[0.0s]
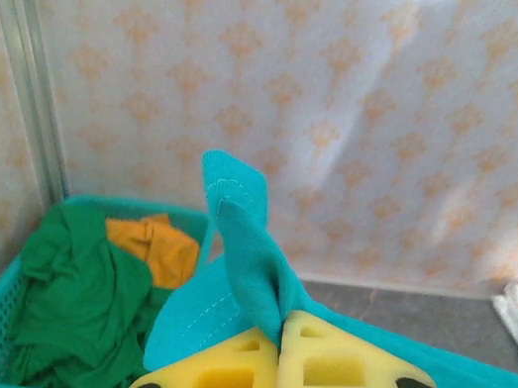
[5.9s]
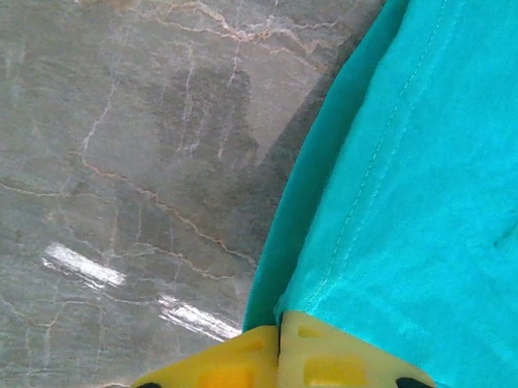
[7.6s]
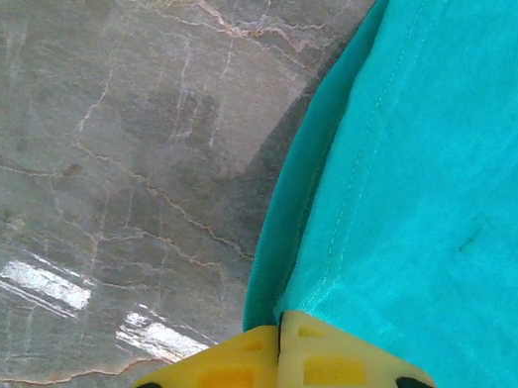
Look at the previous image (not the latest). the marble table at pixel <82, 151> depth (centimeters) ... 11.7
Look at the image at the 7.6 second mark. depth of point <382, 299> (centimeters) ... 13.7
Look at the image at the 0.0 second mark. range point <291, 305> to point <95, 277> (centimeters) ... 52.4
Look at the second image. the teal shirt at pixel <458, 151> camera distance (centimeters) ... 13.3
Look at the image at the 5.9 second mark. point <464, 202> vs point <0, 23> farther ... point <464, 202>
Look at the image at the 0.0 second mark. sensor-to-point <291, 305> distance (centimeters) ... 9.2
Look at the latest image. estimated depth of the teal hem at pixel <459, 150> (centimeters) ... 13.3
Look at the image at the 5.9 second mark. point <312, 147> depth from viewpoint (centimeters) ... 12.4
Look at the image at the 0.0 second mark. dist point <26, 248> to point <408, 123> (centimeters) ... 58.9
